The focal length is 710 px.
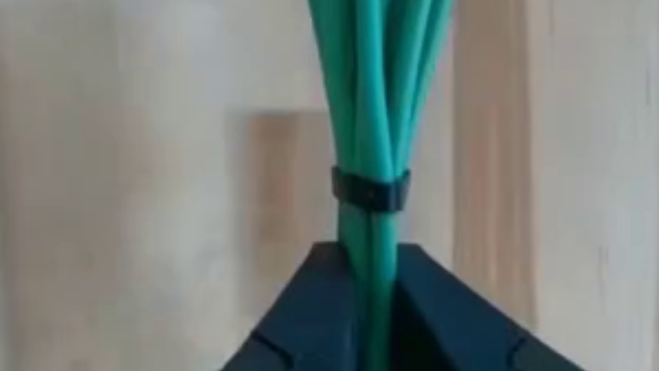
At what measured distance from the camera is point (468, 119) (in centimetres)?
14.7

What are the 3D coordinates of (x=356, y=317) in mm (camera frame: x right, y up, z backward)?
(3, -15, -83)

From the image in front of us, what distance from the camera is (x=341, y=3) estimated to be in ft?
0.30

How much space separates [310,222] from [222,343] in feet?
0.10

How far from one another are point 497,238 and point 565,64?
3.9 centimetres

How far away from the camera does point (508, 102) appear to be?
14.8 centimetres

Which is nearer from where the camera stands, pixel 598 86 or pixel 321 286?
pixel 321 286

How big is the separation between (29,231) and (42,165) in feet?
0.04

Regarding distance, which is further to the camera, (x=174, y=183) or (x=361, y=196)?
(x=174, y=183)

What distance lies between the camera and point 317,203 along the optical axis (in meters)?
0.15

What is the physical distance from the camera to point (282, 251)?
148mm

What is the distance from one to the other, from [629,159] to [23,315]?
0.428 feet

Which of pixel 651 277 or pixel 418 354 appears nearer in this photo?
pixel 418 354

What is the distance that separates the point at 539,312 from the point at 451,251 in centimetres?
2.5

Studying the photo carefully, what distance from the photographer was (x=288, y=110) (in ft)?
0.47

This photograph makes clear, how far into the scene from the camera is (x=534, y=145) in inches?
5.91

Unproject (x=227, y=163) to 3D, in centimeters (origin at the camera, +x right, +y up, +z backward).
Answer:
(-2.1, 0.5, -14.3)

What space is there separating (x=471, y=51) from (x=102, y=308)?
92 mm

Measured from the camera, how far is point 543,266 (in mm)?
156

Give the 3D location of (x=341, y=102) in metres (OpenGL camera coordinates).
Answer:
(0.002, 0.011, -0.093)

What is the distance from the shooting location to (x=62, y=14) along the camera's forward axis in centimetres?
13.3
